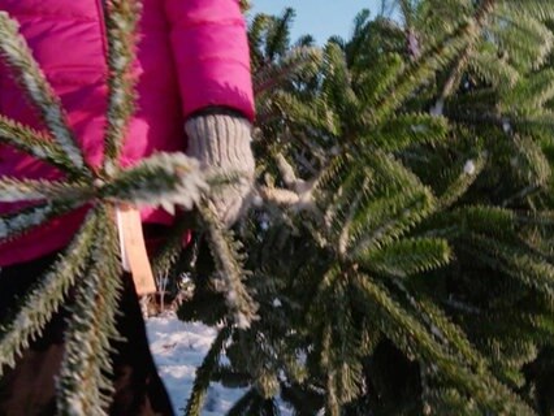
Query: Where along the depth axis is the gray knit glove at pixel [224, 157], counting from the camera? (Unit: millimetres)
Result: 1694 mm
